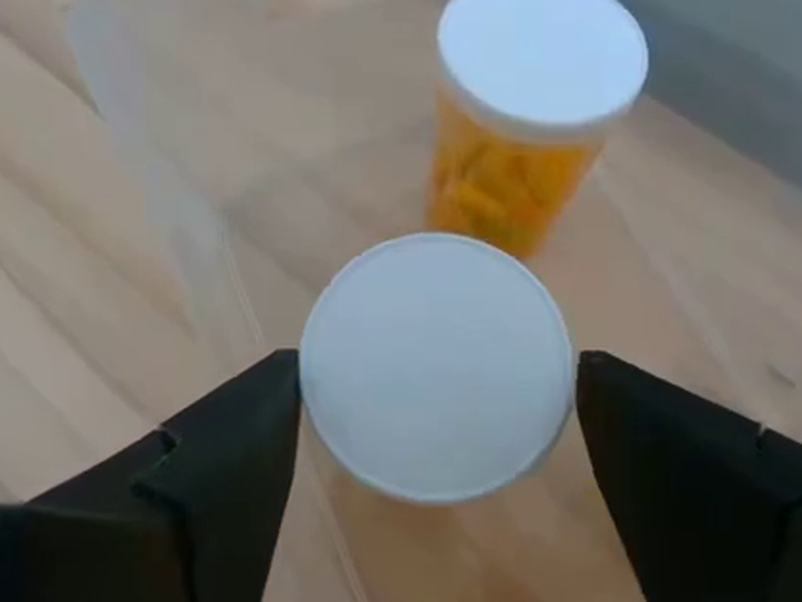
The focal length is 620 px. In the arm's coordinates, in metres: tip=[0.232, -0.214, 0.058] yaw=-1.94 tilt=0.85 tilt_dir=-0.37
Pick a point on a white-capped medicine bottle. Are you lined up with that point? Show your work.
White-capped medicine bottle: pixel (437, 366)
Where the gripper would land, going straight down: (448, 371)
Error right in the picture ≈ -0.003 m
Error up in the picture ≈ -0.001 m
Picture right, in the arm's axes = (cos(yaw), sin(yaw)) = (cos(-1.94), sin(-1.94)) = (-0.361, -0.933)
Picture up, in the arm's axes = (-sin(yaw), cos(yaw)) = (0.933, -0.361)
Move = error right × picture right + error up × picture up = -0.003 × (-0.361, -0.933) + (-0.001) × (0.933, -0.361) = (0.000, 0.003) m
Goal = tip + move = (0.232, -0.214) + (0.000, 0.003) = (0.232, -0.211) m
Distance to move = √(0.000² + 0.003²) = 0.003 m
Lined up (within 0.02 m)? 0.003 < 0.02, so yes
